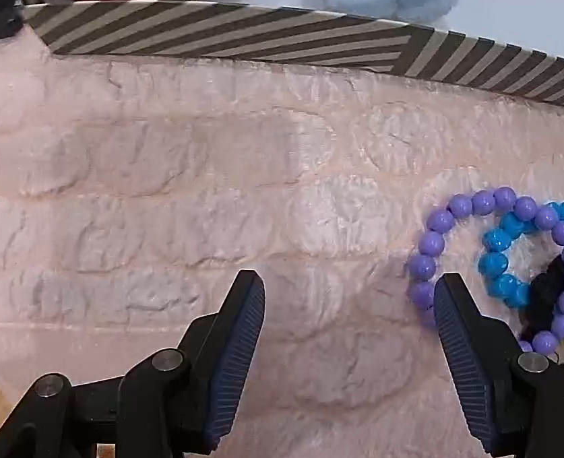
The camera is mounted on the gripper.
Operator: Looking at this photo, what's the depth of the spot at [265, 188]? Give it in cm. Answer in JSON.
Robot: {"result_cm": 14.4}
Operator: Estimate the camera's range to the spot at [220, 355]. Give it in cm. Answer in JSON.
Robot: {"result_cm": 8.7}
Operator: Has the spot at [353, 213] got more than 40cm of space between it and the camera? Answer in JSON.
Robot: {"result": false}
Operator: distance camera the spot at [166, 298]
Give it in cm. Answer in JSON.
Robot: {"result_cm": 13.9}
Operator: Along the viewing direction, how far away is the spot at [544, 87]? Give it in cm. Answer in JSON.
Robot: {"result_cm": 13.6}
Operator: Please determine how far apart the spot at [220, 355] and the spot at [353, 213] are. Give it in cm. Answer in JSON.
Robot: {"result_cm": 7.5}
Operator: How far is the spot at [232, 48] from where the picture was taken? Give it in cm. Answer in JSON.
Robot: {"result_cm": 14.0}
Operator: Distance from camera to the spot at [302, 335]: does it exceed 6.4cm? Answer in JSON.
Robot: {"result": true}
